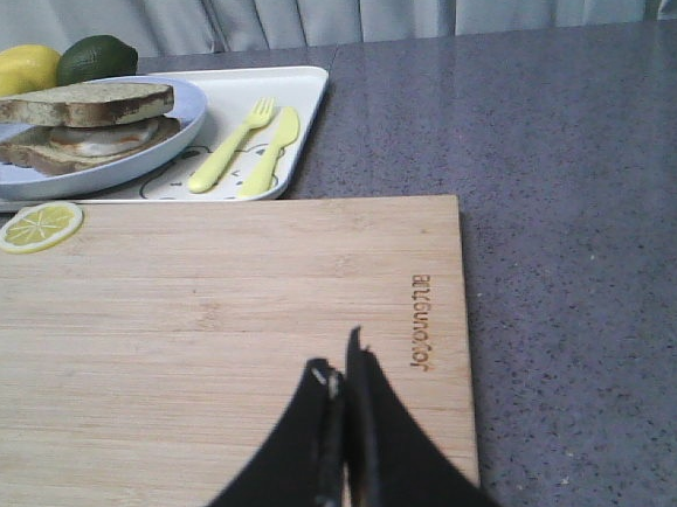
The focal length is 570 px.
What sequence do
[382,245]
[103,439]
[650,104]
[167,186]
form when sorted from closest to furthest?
[103,439] < [382,245] < [167,186] < [650,104]

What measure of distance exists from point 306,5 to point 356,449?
2.264 ft

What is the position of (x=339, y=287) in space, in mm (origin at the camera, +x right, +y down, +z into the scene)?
(1, 20, 333)

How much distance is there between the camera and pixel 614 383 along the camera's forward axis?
0.926 feet

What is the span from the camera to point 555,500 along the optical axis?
241 millimetres

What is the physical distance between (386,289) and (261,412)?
10.1 centimetres

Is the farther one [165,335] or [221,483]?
[165,335]

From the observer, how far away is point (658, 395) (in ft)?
0.90

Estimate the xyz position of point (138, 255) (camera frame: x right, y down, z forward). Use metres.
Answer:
(-0.132, 0.001, 0.379)

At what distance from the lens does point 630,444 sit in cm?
25.7

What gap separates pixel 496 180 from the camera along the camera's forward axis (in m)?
0.43

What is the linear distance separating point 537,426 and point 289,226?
0.20 meters

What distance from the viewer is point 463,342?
290 millimetres

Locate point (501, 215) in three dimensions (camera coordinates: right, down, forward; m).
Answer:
(0.112, -0.026, 0.399)

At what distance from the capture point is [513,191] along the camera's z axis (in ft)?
1.38

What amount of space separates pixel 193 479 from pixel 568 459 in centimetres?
16.2

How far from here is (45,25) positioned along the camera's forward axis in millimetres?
747

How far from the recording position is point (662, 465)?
0.816 feet

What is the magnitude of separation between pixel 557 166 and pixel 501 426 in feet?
0.80

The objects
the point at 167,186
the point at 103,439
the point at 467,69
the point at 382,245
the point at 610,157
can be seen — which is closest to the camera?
the point at 103,439

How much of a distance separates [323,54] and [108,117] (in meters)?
0.33

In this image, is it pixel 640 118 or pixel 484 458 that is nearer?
pixel 484 458
